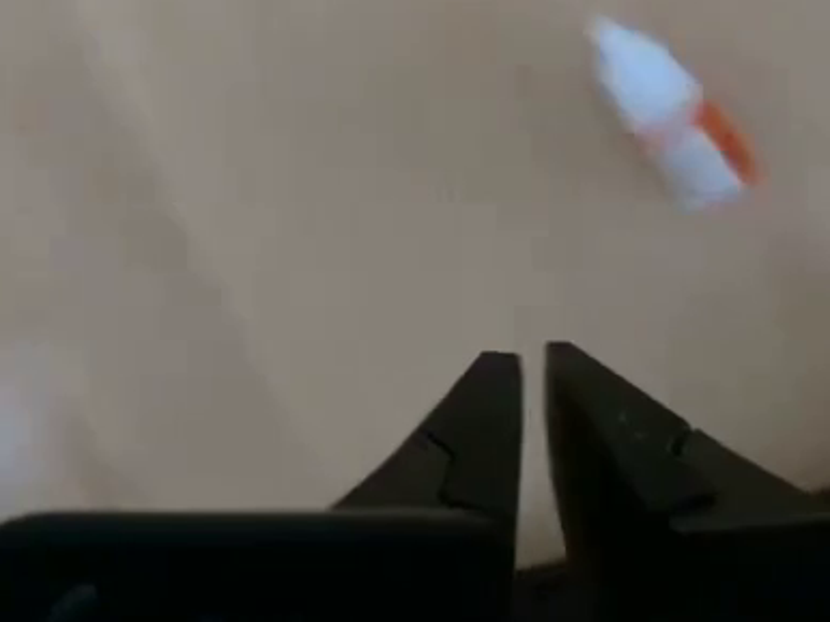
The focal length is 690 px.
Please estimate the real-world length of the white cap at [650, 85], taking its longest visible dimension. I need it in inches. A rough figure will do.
1 in
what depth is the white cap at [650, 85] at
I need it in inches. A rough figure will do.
7 in
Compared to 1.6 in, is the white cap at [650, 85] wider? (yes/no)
no
